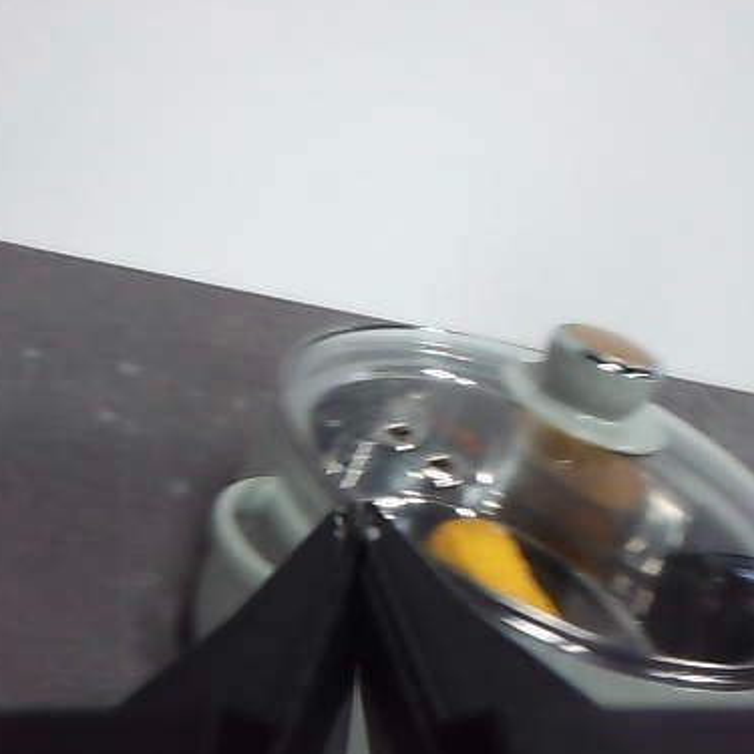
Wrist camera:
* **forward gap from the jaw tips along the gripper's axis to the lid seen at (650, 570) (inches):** 10.5
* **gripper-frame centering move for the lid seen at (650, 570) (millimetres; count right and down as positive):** [144, 186]
